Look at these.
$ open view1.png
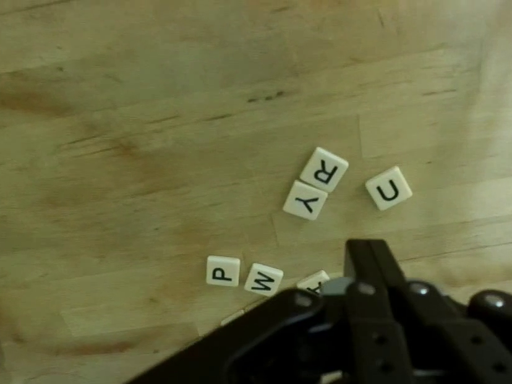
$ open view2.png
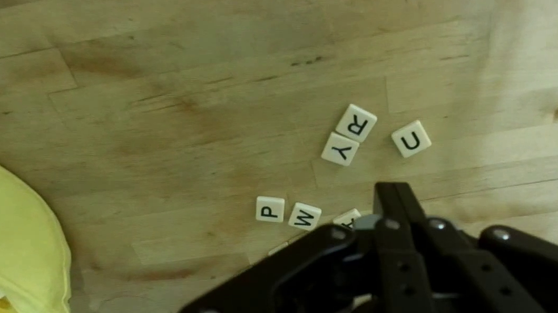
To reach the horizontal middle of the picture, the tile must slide left.
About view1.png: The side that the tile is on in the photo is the right.
